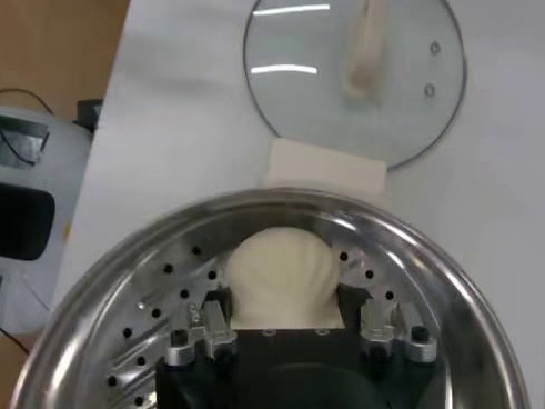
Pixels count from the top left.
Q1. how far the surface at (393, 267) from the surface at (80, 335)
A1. 19.8 cm

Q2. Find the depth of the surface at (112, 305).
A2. 21.6 cm

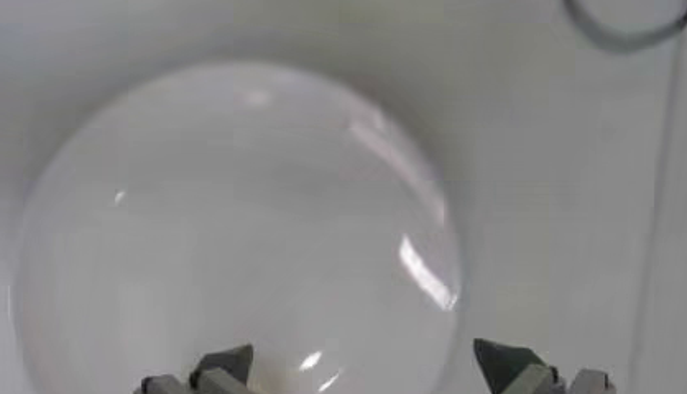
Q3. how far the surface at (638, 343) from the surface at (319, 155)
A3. 34.6 cm

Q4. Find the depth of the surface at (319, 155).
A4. 40.2 cm

